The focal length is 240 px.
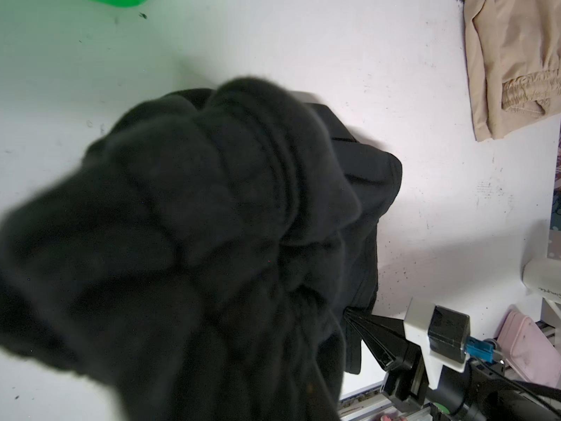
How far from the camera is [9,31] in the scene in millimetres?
182

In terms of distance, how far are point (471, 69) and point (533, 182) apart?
282mm

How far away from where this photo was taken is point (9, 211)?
0.637 ft

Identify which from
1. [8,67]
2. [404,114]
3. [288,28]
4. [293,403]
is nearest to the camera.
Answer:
[293,403]

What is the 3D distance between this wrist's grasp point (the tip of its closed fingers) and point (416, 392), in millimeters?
255

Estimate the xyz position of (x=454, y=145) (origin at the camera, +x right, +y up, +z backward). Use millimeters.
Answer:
(285, 101, -399)

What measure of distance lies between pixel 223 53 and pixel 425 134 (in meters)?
0.314

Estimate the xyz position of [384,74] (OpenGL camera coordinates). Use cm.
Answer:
(14.4, 17.6, -33.1)

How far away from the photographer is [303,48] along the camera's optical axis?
282mm

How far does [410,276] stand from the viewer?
39.1 cm

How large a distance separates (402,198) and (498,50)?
26.2 centimetres

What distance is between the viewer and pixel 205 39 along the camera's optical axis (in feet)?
0.786

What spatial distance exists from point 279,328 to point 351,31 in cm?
34.5

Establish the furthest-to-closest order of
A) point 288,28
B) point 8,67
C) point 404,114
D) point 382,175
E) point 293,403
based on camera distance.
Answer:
point 404,114 → point 382,175 → point 288,28 → point 8,67 → point 293,403

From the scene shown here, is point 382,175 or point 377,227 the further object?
point 377,227

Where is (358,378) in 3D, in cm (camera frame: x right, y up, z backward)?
(11.7, -23.7, -36.9)

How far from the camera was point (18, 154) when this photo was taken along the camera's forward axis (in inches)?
7.57

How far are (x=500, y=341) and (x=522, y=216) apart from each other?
235 millimetres

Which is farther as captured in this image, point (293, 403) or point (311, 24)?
point (311, 24)

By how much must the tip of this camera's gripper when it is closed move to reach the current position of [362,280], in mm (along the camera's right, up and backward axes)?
(116, -40, -238)

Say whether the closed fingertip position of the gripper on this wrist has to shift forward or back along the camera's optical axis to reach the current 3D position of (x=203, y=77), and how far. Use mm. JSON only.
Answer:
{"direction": "forward", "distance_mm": 147}

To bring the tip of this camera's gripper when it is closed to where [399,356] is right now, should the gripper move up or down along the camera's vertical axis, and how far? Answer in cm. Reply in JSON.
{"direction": "down", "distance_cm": 10.2}

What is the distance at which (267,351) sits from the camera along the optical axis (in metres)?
0.081

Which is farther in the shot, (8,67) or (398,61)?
(398,61)

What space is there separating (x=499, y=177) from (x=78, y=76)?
0.642 metres

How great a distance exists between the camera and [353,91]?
31.4cm

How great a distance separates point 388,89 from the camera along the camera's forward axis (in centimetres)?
33.6
